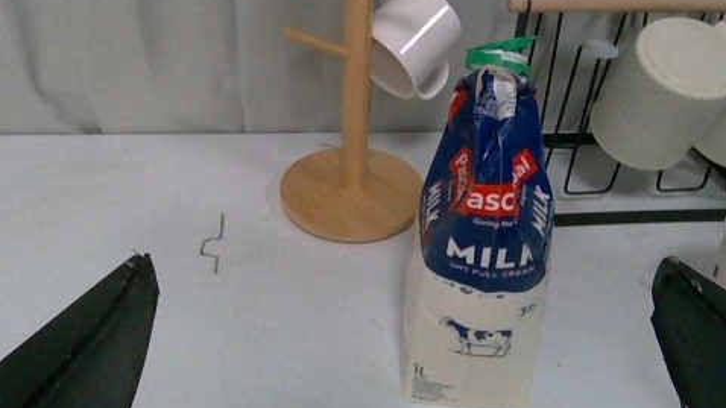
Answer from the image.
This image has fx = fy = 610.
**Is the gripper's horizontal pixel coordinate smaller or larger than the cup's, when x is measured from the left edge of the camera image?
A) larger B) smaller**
B

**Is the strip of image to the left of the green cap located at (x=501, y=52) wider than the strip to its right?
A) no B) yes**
B

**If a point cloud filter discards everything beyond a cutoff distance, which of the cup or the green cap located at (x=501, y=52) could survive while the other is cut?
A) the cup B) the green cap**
B

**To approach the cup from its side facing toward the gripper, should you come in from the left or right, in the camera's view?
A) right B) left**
B

